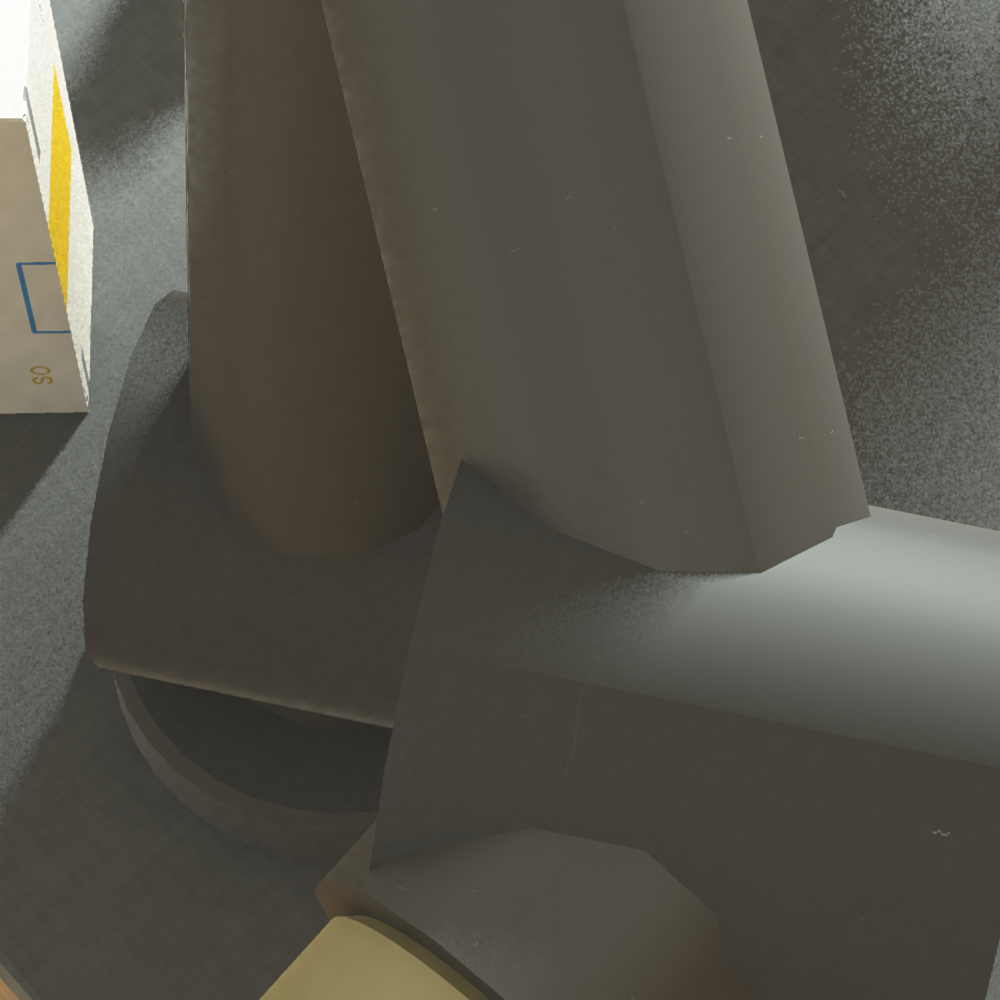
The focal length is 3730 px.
How far back from the lens is pixel column 770, row 79, in millimeters?
1172 millimetres
Roughly how far is pixel column 770, row 79 from pixel column 683, row 82 in the actual scene, in millimeters?
496 millimetres
Length of the straight line joining pixel column 803, row 442 and pixel column 186, row 547, in millimeters?
310 millimetres
how far away is pixel column 803, row 442 from the camera in this shot
Report lengths in millimeters.
685 millimetres
Straight-line distance, pixel column 178, row 122 to pixel column 698, row 374, in millimeters?
517 millimetres
